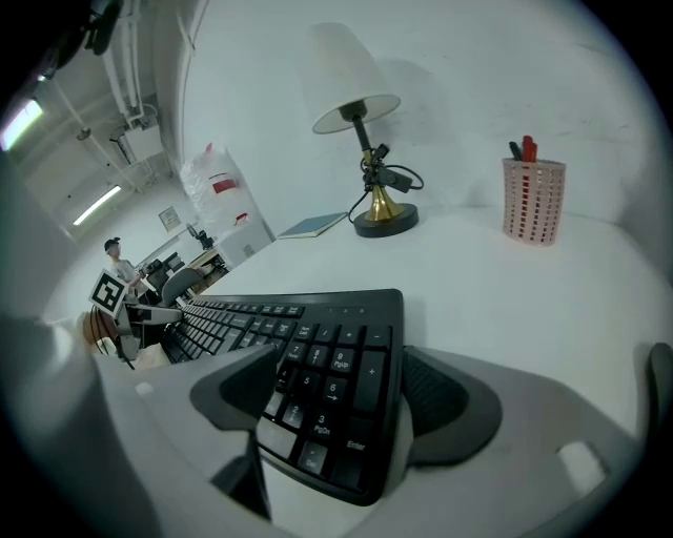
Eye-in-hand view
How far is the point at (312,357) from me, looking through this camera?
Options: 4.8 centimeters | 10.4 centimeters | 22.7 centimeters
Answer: 10.4 centimeters
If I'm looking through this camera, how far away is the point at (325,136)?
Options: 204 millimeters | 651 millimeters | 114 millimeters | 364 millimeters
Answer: 364 millimeters
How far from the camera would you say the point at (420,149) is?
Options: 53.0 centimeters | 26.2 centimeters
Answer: 26.2 centimeters
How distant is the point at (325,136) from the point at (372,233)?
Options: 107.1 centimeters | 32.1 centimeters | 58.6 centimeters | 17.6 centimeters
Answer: 32.1 centimeters
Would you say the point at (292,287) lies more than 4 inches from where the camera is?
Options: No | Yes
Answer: Yes
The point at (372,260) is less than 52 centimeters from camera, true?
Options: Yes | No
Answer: Yes
